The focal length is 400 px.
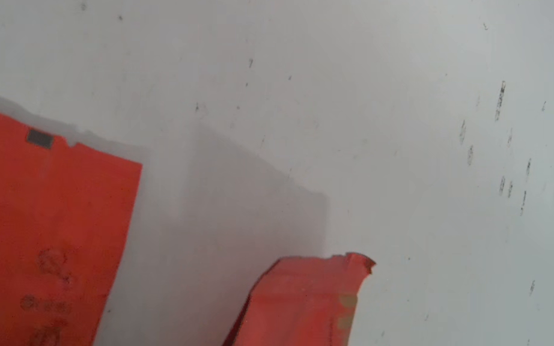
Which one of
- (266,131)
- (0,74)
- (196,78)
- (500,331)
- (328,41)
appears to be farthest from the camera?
(500,331)

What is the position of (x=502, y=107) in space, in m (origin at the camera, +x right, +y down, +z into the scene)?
(0.124, -0.035, 0.263)

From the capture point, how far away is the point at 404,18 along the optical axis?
180 mm

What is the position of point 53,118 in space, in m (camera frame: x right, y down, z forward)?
(-0.047, -0.011, 0.077)

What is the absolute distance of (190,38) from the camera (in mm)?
102

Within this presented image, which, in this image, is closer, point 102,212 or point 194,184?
point 102,212

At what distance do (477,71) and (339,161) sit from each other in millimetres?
124

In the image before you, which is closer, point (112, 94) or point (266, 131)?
point (112, 94)

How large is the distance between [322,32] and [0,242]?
4.50 inches

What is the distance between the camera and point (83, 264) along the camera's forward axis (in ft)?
0.267

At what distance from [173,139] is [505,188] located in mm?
231

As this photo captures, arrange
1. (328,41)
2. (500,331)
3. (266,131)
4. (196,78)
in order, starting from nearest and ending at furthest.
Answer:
(196,78) < (266,131) < (328,41) < (500,331)

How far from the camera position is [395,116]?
178 mm

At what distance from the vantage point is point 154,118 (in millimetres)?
95

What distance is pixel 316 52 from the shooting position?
0.140 metres

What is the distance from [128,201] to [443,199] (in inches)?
6.51

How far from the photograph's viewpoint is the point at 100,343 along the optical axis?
91mm

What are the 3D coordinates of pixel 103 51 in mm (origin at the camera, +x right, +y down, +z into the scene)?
(-39, -26, 84)

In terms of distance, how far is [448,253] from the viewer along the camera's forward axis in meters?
0.219

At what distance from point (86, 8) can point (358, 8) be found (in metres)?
0.105

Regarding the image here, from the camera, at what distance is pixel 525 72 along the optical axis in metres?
0.289

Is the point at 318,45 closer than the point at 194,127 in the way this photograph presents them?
No
